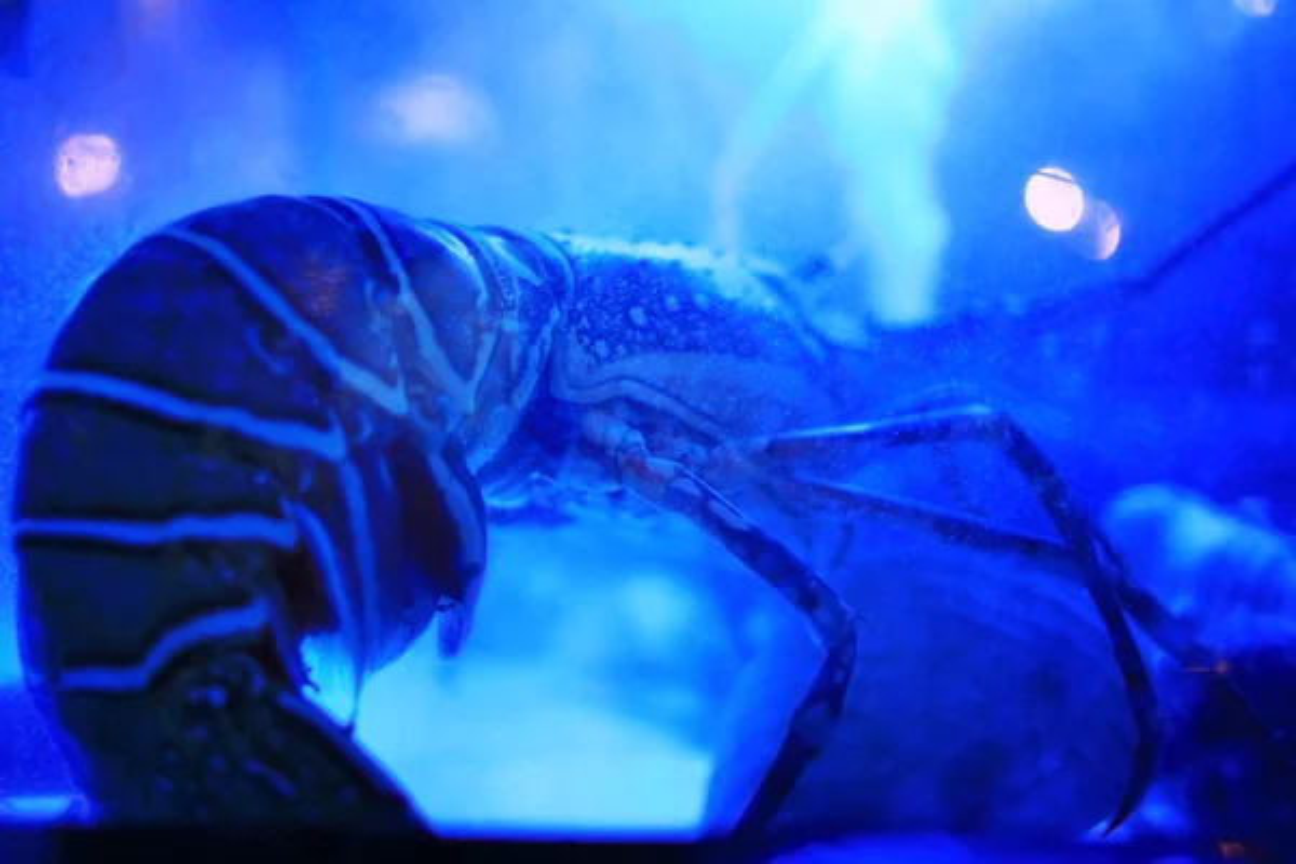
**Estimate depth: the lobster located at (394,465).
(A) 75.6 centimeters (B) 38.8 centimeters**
B

